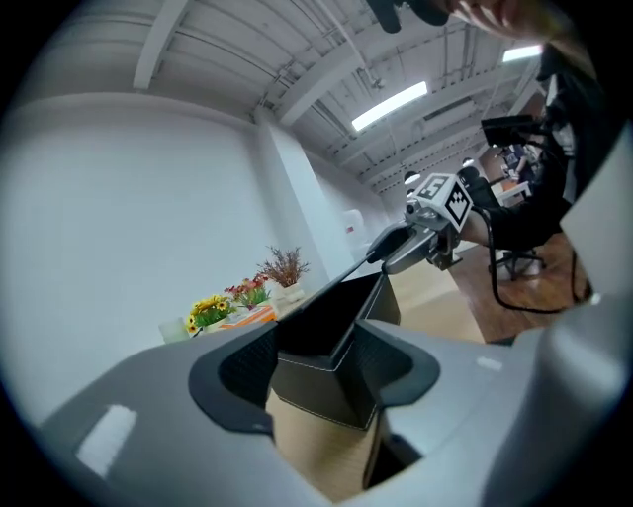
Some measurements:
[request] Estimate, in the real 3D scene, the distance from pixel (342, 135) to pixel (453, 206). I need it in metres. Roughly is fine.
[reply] ~3.2 metres
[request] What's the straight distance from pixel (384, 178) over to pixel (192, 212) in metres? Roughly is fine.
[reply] ~5.4 metres
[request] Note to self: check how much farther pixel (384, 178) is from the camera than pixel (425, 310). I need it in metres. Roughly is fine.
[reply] ~4.4 metres
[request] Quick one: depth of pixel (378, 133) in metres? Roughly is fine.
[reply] ~2.5 metres
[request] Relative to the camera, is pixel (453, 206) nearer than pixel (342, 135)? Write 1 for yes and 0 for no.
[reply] 1
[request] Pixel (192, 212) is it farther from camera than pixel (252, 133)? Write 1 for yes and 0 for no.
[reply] 0
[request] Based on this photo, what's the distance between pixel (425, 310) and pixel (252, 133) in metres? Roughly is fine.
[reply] ~2.2 metres
